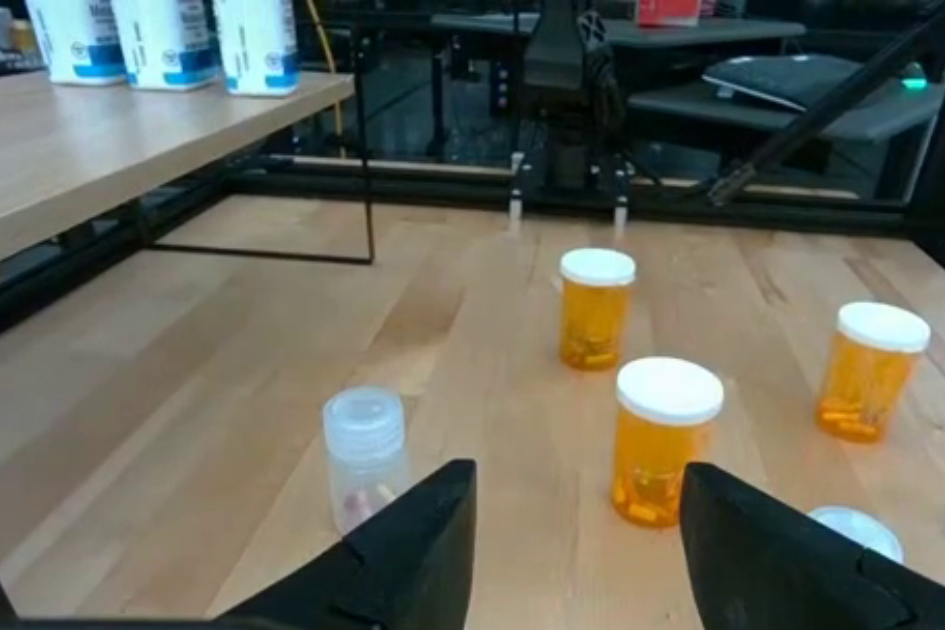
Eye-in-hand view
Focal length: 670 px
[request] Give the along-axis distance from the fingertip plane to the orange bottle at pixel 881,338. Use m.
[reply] ~0.232 m
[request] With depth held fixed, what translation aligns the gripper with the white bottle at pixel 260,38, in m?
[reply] 0.165 m to the left / 0.111 m up
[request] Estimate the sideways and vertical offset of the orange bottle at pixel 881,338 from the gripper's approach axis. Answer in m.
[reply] 0.173 m to the right / 0.041 m down
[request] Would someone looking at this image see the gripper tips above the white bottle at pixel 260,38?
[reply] no
